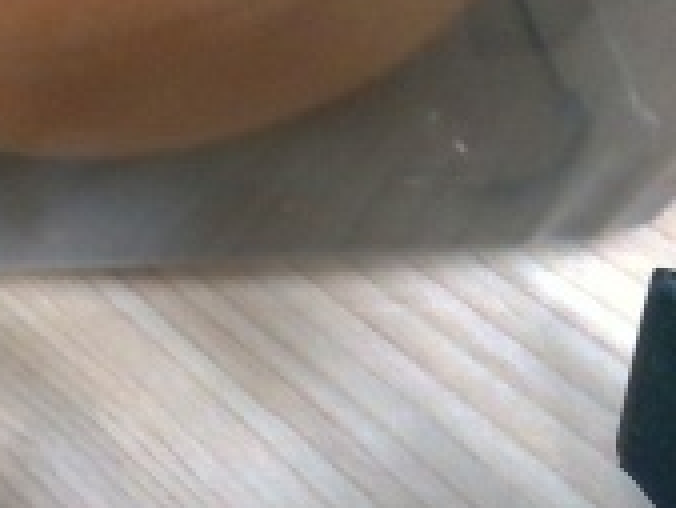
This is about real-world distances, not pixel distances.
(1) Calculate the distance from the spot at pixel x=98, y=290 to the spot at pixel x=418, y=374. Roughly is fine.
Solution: 5 centimetres
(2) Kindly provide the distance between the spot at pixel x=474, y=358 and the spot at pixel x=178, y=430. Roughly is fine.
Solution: 4 centimetres
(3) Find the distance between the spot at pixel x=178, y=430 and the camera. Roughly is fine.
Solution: 11 centimetres
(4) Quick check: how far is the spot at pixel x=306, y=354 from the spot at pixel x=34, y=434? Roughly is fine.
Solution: 4 centimetres
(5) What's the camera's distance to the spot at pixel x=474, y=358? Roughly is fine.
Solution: 13 centimetres
